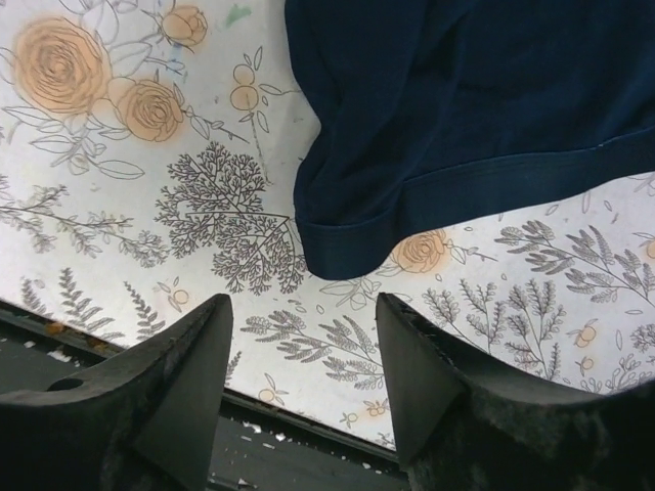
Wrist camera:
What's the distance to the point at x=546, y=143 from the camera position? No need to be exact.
22 centimeters.

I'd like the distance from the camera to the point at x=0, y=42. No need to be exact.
18 centimeters.

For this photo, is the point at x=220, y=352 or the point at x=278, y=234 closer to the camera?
The point at x=220, y=352.

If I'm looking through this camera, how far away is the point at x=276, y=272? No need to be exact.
23 centimeters.

